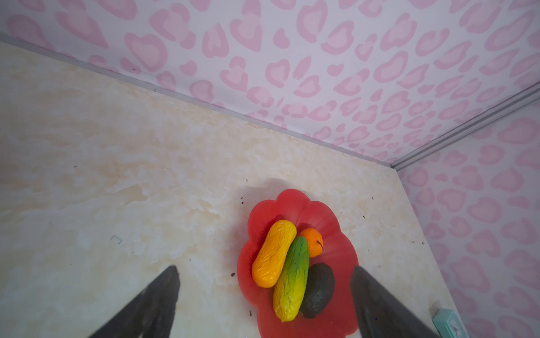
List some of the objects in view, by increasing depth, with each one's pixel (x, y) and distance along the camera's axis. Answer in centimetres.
1. yellow squash: [289, 289], 29.4 cm
2. yellow squash: [267, 268], 29.9 cm
3. dark avocado: [319, 289], 31.9 cm
4. red bowl: [338, 319], 32.4 cm
5. orange fruit: [314, 238], 36.8 cm
6. teal white box: [447, 322], 45.0 cm

